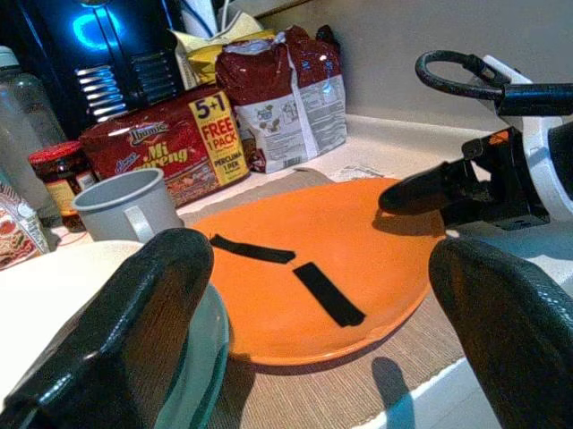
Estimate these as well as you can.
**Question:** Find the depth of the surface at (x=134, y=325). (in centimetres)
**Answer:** 6.2 cm

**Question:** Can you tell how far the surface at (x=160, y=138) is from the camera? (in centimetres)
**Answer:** 44.0 cm

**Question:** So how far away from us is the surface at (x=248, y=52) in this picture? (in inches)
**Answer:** 18.7 in

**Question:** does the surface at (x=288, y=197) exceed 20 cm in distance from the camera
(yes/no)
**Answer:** Yes

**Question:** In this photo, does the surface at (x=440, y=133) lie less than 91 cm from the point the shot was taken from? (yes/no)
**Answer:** Yes

